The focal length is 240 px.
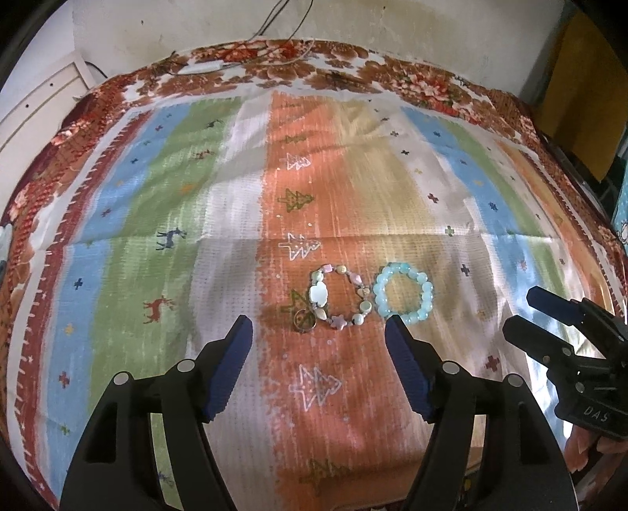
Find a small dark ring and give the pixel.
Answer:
(304, 319)

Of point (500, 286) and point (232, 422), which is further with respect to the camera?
point (500, 286)

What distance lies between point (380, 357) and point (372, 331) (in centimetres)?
2.4

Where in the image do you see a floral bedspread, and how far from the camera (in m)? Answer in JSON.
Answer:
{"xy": [274, 59], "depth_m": 0.541}

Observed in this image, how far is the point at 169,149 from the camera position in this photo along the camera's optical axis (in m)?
0.309

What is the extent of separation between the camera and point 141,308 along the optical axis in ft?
0.591

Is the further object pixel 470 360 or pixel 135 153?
pixel 135 153

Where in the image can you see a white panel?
[35, 105]

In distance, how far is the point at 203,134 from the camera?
0.332m

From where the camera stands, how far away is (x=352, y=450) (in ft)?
0.480

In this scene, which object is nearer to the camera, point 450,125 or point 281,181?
point 281,181

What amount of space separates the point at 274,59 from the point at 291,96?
0.962 ft

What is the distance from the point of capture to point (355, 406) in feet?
0.547

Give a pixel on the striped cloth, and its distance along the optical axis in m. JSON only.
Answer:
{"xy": [165, 204], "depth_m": 0.247}

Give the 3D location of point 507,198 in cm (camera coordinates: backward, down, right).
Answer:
(-35.7, -12.0, 37.4)

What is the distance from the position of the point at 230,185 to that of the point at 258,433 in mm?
264

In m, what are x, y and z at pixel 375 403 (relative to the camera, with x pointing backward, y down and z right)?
(-0.169, 0.118, 0.047)

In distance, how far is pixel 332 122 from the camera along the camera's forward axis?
1.265 ft

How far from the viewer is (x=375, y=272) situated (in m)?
0.237

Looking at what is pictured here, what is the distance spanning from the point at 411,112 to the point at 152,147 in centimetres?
56.7

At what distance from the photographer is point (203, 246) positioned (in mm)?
226

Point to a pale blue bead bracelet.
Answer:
[404, 293]
